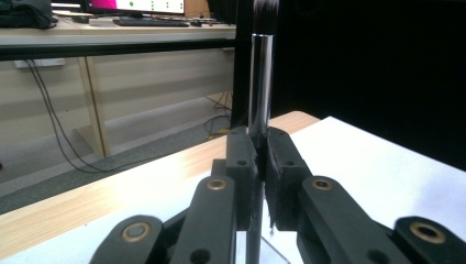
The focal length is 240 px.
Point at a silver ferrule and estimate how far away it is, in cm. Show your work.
Pixel: (263, 41)
Edges: (257, 147), (262, 35)
Apparent span = sqrt((262 - 257)^2 + (147 - 35)^2) = 112 px
Real span: about 4.2 cm
Distance from the camera = focal length * real span / apparent span = 240 * 4.2 / 112 = 9.0 cm
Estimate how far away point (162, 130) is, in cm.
183.9
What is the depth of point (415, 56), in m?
0.94
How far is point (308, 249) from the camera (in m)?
0.07
